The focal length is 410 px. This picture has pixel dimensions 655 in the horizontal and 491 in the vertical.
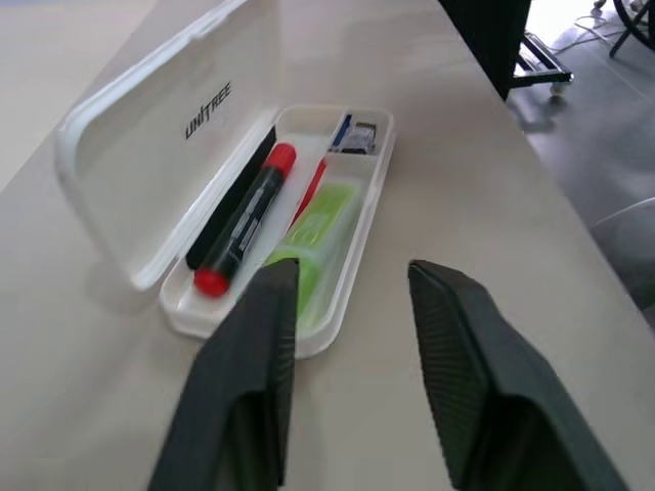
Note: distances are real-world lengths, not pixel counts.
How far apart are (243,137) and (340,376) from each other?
169mm

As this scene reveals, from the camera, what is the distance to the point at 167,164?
0.629ft

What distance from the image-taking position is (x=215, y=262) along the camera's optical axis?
7.83 inches

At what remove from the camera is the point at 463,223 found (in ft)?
0.752

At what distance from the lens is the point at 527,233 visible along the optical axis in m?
0.219

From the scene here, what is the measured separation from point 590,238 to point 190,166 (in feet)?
0.702

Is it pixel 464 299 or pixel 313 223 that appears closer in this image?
pixel 464 299

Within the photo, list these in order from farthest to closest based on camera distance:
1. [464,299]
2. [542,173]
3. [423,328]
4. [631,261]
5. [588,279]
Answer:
[631,261] → [542,173] → [588,279] → [423,328] → [464,299]

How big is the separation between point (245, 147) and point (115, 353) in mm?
144

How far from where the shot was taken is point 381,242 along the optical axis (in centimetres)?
22.7

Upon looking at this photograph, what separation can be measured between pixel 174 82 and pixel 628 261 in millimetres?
382

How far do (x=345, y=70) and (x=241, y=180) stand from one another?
0.640 feet

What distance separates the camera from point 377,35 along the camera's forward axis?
1.411 ft

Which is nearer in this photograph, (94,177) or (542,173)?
(94,177)

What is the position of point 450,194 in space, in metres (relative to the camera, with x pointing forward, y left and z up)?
(0.247, -0.075, 0.033)

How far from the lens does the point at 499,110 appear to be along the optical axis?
30.5cm

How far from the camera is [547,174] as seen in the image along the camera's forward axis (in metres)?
0.250

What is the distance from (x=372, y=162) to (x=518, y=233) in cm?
9.6

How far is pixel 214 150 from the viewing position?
9.22 inches

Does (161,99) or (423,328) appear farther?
(161,99)

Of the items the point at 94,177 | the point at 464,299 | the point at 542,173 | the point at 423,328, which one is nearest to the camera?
the point at 464,299

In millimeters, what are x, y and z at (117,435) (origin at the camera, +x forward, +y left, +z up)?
(165, 87, -78)

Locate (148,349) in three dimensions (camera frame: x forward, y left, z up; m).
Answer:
(0.195, 0.086, -0.049)
